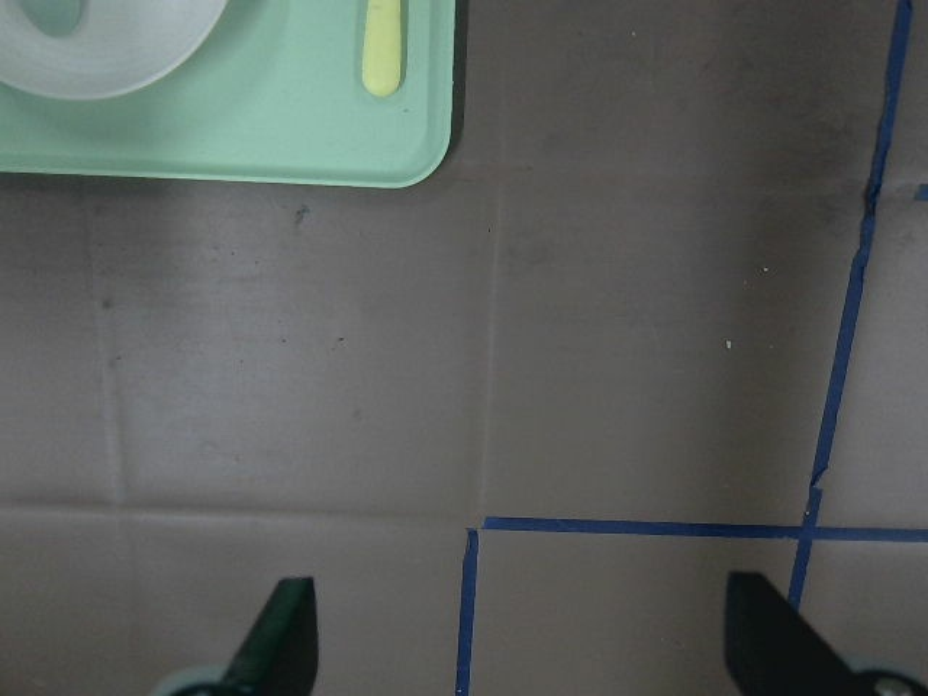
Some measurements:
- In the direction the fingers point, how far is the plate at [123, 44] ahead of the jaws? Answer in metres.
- 0.253 metres forward.
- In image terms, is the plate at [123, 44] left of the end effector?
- yep
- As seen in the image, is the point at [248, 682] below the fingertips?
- Yep.
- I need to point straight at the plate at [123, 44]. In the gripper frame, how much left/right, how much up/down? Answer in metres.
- 0.212 metres left, 0.207 metres up.
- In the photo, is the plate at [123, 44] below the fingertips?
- Nope.
